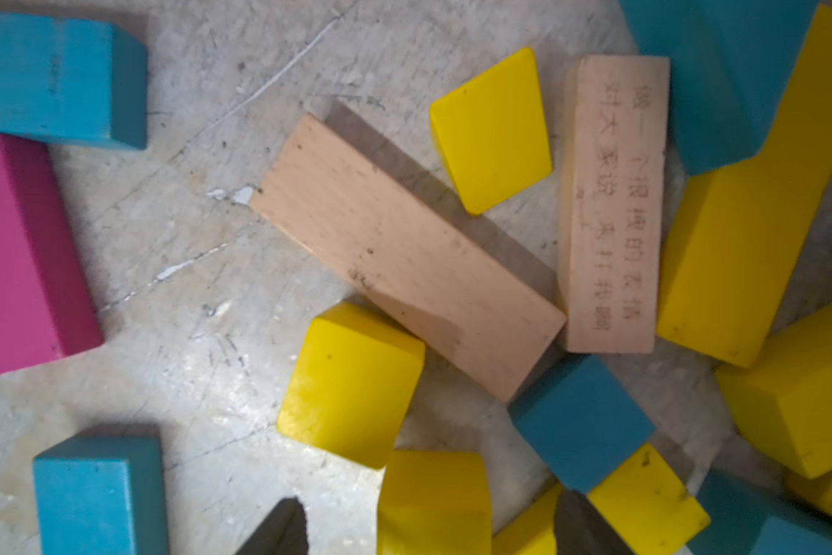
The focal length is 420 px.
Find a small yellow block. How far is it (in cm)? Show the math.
Location: (432, 533)
Opposite edges: (377, 536), (492, 538)
Size in pixels = √((492 − 377)² + (538 − 536)²) = 115 px
True size ≈ 3.0 cm
Depth = focal length × true size ÷ size in pixels = 420 × 3.0 ÷ 115 = 11.0 cm
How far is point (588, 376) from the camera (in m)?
0.12
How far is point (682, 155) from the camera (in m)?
0.12
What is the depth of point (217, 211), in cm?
12.9
